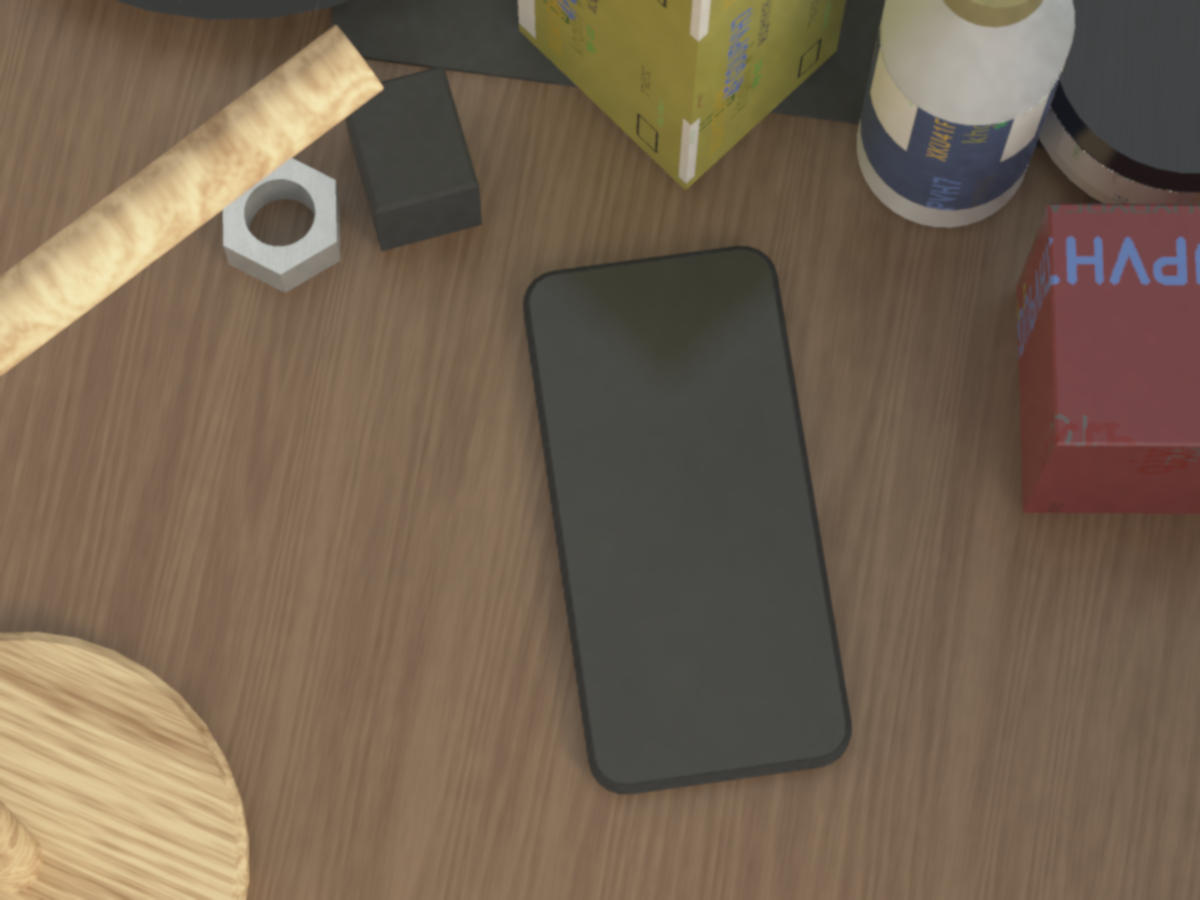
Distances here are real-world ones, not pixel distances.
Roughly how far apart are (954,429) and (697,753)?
0.12 m

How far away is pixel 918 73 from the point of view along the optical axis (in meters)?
0.92

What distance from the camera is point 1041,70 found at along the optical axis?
3.025 ft

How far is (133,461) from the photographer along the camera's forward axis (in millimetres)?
1000

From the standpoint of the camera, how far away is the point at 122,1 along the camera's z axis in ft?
3.33

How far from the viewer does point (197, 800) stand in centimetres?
96.0

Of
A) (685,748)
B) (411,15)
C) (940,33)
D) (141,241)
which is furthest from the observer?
(411,15)

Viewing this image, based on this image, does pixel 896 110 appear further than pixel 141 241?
Yes

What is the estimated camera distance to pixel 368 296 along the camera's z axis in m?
1.01

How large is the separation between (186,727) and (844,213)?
0.24m

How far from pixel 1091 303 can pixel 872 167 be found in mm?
97

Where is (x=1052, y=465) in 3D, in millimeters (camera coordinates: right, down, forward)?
(122, 4, 947)

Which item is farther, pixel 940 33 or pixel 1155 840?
pixel 1155 840

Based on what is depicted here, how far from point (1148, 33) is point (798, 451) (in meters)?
0.15

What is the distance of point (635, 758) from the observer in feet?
3.18

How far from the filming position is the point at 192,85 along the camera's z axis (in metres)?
1.03

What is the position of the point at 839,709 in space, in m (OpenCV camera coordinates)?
(0.066, 0.072, 0.974)
